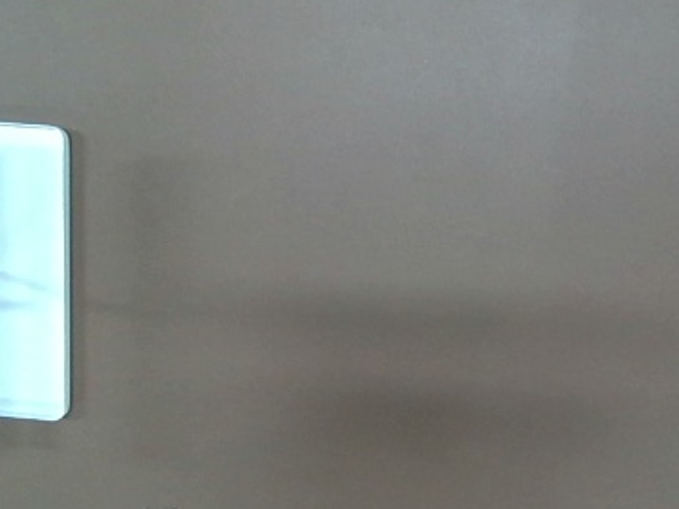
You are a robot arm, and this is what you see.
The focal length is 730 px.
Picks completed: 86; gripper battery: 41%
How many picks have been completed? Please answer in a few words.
86 picks
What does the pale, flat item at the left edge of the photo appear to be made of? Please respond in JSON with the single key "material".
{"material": "glass or glossy plastic"}
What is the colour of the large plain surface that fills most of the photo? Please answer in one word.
Brown
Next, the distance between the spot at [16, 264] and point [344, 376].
27.8 centimetres
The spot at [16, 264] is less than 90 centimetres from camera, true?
yes
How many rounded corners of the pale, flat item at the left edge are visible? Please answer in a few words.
Two rounded corners
